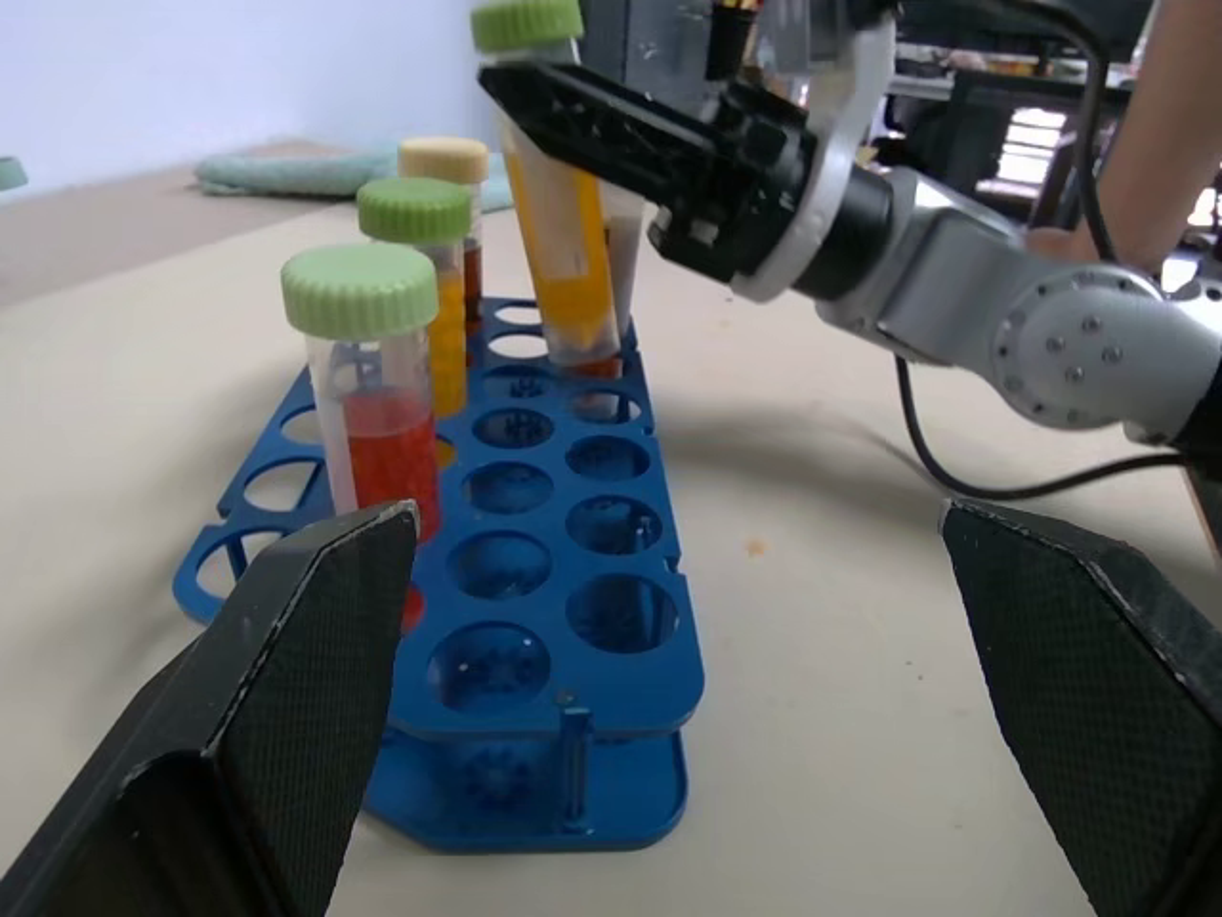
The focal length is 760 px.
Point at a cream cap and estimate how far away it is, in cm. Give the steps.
Location: (445, 163)
Edges: (400, 161), (487, 161)
Span in the image = 487 - 400 = 87 px
Actual span: about 3.2 cm
Distance = focal length * actual span / span in the image = 760 * 3.2 / 87 = 28.0 cm
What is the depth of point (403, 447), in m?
0.19
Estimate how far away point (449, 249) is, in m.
0.23
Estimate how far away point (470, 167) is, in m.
0.28
